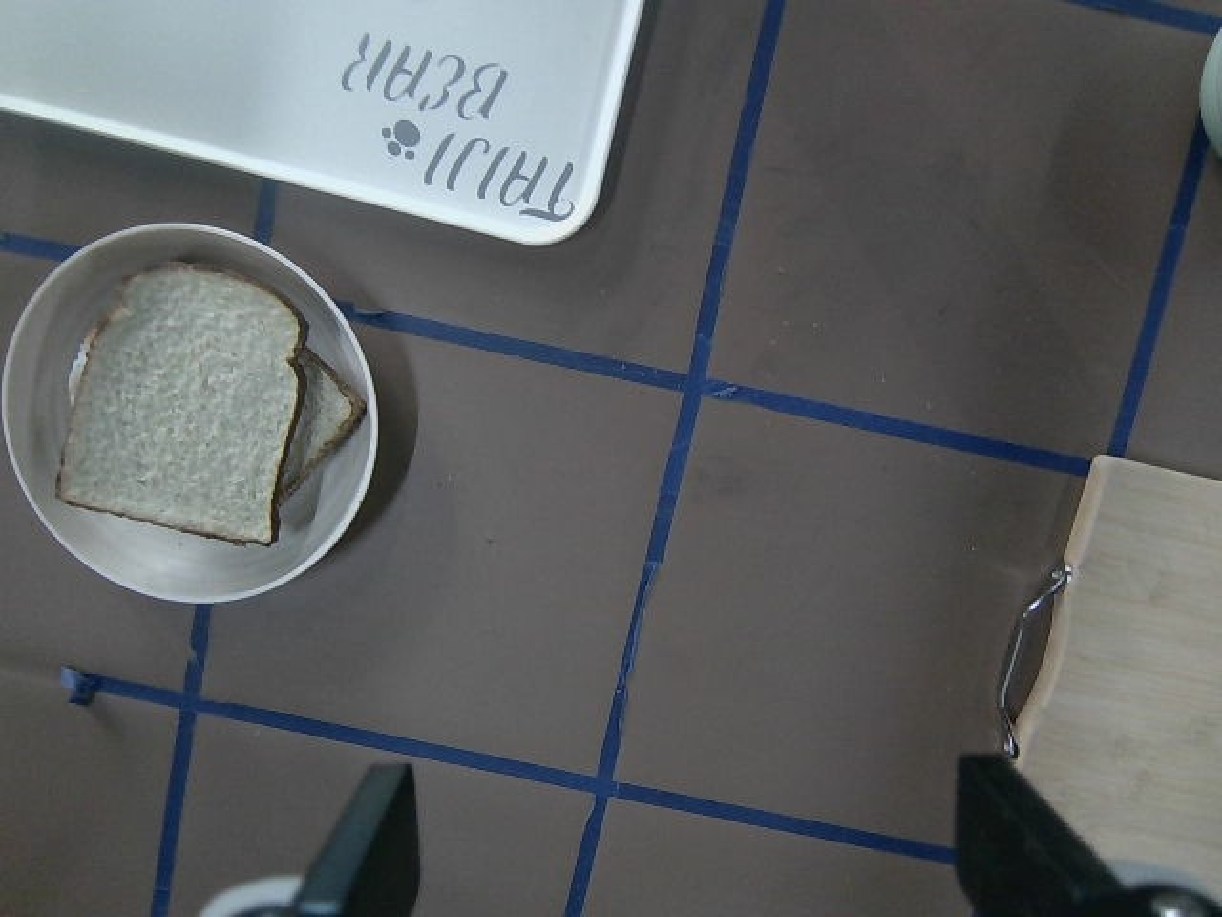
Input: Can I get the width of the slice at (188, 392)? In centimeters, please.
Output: 10.3
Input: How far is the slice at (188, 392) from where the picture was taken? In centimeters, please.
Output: 44.8
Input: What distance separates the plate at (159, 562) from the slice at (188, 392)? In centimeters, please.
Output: 10.8
